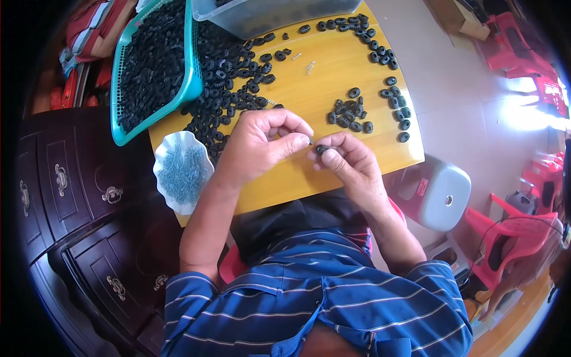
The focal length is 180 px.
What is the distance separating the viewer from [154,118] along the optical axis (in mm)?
237

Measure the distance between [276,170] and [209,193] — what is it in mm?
150

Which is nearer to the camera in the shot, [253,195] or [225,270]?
[253,195]

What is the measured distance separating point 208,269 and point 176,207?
0.568 ft

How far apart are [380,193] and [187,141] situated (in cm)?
37.1

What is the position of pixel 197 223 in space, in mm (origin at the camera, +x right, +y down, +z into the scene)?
(-153, 68, 245)

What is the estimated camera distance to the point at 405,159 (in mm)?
308

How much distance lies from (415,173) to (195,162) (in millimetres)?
729

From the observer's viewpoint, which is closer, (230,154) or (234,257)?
(230,154)

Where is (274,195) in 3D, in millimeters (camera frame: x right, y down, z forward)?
(-45, 31, 353)

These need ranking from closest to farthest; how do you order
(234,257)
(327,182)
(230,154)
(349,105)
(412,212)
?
1. (230,154)
2. (349,105)
3. (327,182)
4. (234,257)
5. (412,212)

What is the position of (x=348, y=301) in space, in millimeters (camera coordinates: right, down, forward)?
(68, 165, 201)

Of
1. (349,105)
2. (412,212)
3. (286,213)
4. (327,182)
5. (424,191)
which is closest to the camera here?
(349,105)

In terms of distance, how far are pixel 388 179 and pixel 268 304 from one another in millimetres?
785

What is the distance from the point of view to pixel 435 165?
516 mm

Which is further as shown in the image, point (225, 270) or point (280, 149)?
point (225, 270)

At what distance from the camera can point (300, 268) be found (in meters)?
0.316

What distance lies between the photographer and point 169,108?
0.760ft

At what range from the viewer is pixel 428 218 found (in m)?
0.537

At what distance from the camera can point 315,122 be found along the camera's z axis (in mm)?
316

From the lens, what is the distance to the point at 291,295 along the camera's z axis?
231 millimetres

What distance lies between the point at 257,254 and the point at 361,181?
13.62 inches

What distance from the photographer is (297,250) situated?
34.1 cm
